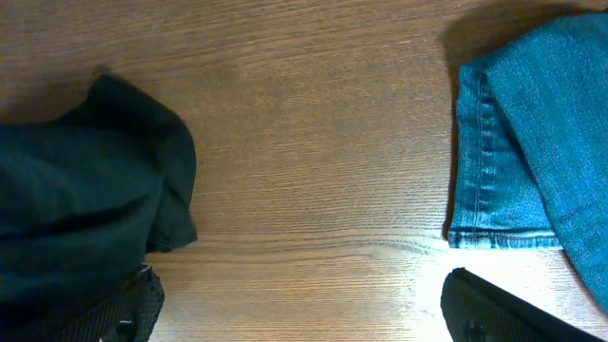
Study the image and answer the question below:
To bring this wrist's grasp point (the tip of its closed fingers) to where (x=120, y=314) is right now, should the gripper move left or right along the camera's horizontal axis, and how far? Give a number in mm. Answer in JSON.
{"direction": "left", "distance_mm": 45}

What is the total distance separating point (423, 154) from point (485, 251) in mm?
97

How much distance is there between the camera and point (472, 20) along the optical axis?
21.4cm

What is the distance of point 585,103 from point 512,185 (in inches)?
2.64

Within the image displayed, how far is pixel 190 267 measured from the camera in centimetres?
28.7

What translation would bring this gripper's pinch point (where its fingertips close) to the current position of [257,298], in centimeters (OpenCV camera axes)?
(-4.0, 8.4, 19.1)

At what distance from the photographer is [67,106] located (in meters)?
0.267

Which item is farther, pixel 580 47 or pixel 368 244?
pixel 368 244

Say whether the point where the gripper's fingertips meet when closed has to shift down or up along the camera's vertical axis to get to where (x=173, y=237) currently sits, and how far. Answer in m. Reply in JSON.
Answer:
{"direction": "down", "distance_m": 0.022}

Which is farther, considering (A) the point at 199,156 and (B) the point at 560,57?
(A) the point at 199,156

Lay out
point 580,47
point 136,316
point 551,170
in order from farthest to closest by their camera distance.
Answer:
1. point 551,170
2. point 580,47
3. point 136,316

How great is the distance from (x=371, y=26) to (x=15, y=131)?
25.2 centimetres

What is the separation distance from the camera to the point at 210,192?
0.268 m

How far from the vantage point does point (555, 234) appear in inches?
9.22

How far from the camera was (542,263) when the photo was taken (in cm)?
24.6

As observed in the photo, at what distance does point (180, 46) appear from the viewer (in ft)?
0.800

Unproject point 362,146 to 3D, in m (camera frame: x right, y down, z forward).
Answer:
(0.048, -0.019, 0.243)

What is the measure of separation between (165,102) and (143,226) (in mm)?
103

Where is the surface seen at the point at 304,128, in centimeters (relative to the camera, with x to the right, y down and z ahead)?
(0.3, -3.3, 24.6)

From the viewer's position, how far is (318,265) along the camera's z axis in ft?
0.888

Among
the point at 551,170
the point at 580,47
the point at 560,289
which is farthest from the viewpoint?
the point at 560,289

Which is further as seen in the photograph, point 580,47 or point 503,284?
point 503,284

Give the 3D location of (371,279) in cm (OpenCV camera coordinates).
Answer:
(6.1, 9.5, 26.7)

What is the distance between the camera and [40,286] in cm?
21.4

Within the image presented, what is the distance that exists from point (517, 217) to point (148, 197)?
10.62 inches

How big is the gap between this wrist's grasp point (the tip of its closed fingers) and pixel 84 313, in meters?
0.055

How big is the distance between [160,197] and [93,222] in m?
0.046
